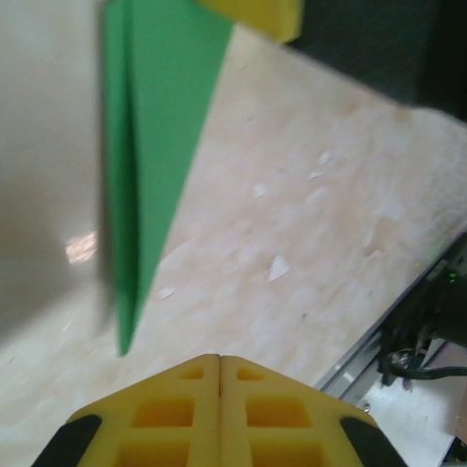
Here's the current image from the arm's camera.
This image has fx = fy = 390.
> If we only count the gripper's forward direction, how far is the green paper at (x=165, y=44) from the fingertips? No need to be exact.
approximately 5cm
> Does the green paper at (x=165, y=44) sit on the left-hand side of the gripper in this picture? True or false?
true
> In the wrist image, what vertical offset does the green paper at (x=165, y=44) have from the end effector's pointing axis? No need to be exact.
up 7cm
